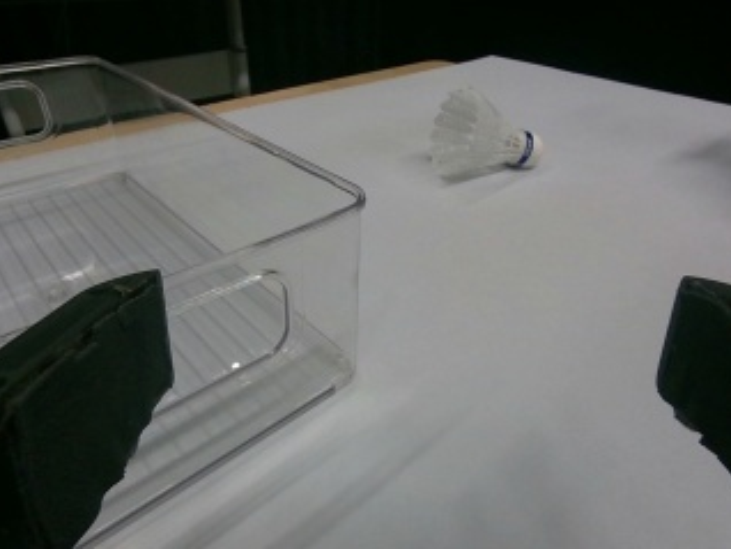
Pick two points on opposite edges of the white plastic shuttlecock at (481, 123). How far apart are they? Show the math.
Physical size: about 5.4 cm
Edge pixels: (477, 93), (489, 170)
Size in the image = sqrt((489 - 477)^2 + (170 - 93)^2) = 78 px
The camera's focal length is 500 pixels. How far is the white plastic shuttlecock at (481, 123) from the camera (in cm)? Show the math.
Depth = focal length * physical size / size in the image = 500 * 5.4 / 78 = 34.6 cm
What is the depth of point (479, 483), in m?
0.163
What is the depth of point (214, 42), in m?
1.767
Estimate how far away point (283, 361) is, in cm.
16.2
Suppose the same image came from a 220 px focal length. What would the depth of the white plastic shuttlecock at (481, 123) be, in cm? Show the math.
Depth = focal length * physical size / size in the image = 220 * 5.4 / 78 = 15.2 cm
